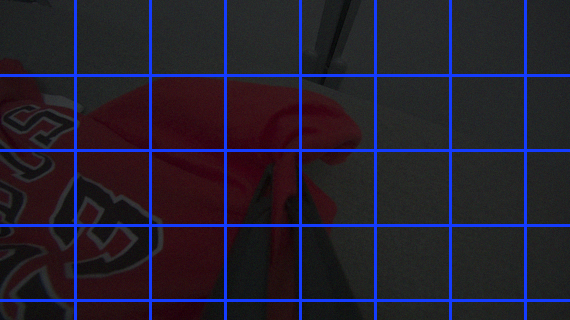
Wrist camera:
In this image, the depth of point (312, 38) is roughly 0.48 meters.
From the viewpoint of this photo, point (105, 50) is 0.26 meters away.
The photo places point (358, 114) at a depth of 0.25 meters.
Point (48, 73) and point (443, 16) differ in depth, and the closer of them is point (48, 73).
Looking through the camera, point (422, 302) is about 0.14 meters away.
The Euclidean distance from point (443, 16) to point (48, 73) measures 0.57 meters.
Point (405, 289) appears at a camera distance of 0.14 meters.
